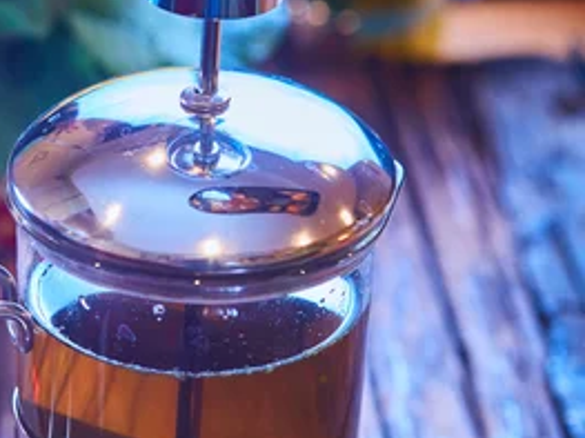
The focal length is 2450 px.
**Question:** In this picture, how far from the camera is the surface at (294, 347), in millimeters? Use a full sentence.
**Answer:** From where the picture was taken, the surface at (294, 347) is about 519 mm away.

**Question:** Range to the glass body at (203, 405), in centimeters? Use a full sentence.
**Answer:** In this image, the depth of the glass body at (203, 405) is roughly 51.2 cm.

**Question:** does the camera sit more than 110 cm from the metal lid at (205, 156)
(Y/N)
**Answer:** N

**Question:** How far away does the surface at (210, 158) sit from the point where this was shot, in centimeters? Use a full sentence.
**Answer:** The camera sees the surface at (210, 158) at a depth of 50.9 cm.

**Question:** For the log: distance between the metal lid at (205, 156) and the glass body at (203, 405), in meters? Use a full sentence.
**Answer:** The metal lid at (205, 156) and the glass body at (203, 405) are 0.052 m apart.

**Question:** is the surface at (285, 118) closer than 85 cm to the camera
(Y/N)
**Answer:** Y

